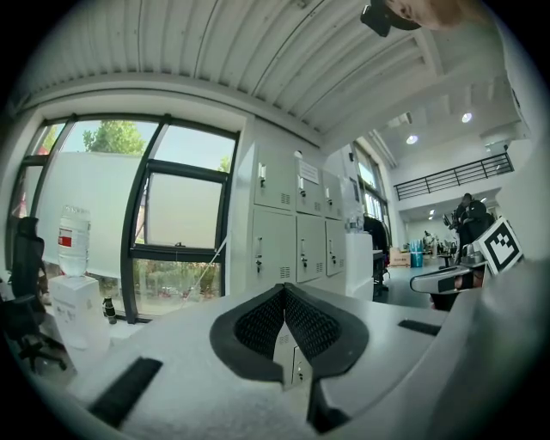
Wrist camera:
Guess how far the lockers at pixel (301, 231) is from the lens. 83.1 cm
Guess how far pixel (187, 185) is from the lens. 119.3 cm
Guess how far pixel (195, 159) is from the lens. 124.9 cm
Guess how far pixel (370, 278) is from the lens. 118.8 cm
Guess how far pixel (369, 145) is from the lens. 395.1 cm
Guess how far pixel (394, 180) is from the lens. 507.8 cm
